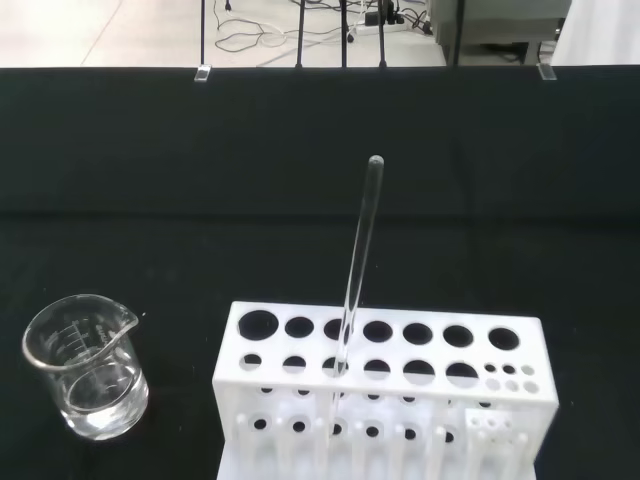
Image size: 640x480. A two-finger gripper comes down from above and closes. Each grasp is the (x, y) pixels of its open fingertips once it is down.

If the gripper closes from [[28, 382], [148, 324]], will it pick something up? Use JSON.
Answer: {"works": true}

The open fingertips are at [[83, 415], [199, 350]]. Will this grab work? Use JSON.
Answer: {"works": false, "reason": "slips"}

